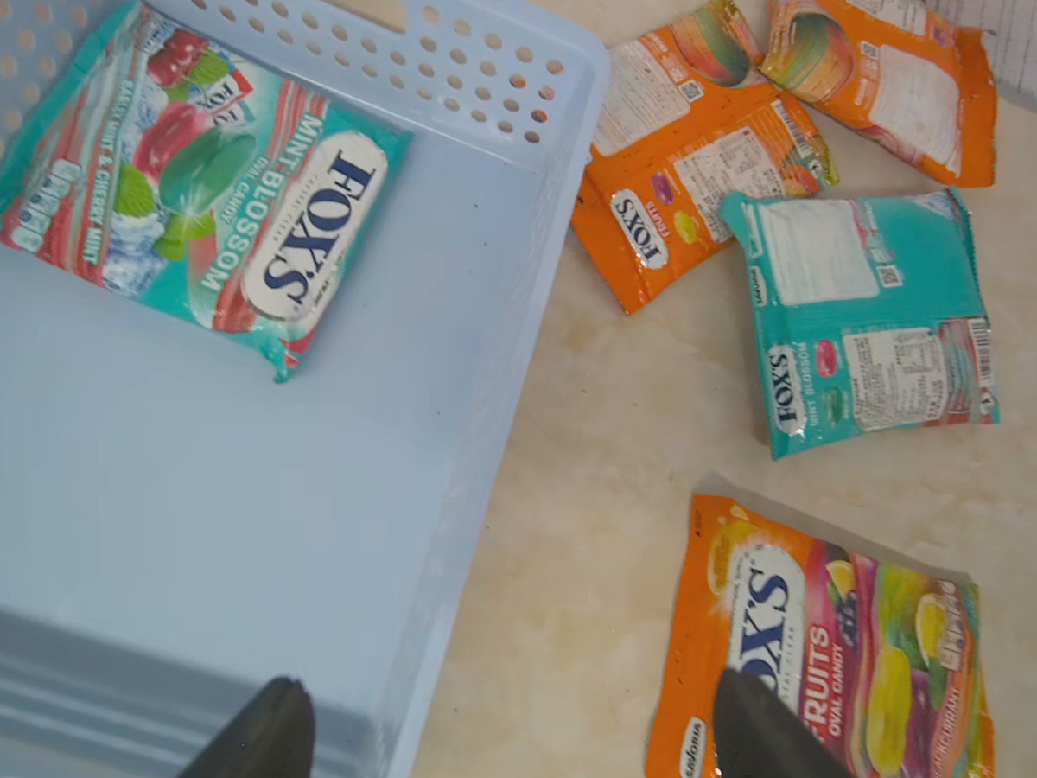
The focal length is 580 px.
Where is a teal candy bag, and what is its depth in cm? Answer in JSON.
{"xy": [869, 319], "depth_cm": 30.9}
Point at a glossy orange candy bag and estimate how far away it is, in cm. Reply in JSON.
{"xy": [852, 629], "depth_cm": 27.4}
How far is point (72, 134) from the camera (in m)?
0.265
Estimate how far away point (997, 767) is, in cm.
29.2
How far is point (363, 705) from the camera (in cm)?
24.1
